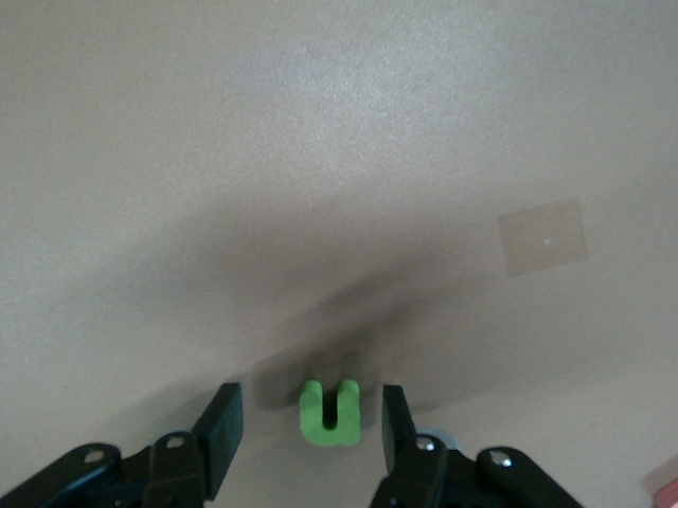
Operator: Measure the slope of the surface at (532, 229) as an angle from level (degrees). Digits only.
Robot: 1
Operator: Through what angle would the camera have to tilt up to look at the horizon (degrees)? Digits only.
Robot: 80
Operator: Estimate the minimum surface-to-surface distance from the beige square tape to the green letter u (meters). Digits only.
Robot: 0.07
